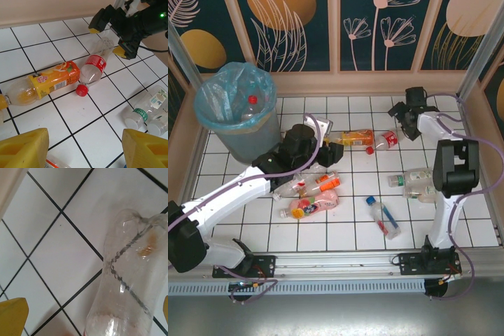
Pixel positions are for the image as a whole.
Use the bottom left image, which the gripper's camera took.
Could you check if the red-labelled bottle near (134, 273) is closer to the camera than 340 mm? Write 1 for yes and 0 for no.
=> 1
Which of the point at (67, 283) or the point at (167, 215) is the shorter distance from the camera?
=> That would be the point at (167, 215).
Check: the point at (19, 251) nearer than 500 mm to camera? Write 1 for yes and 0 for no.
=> 1
